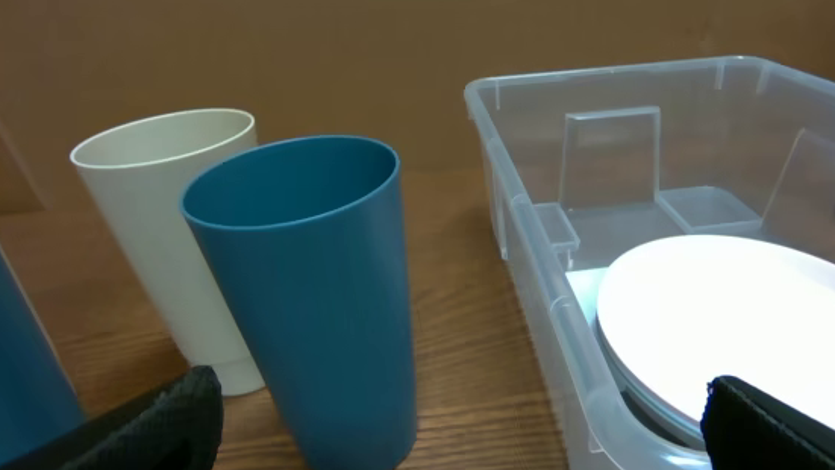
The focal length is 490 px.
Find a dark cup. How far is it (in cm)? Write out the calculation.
Pixel: (346, 363)
Edges: (234, 317), (408, 305)
Size in pixels = sqrt((408 - 234)^2 + (317 - 305)^2) = 174 px
Actual size: about 7.3 cm
Distance from the camera = focal length * actual size / size in pixels = 490 * 7.3 / 174 = 20.6 cm
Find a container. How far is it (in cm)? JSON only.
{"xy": [641, 153], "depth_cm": 47.9}
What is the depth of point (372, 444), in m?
0.246
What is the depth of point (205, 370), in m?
0.090
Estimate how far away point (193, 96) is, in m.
0.552
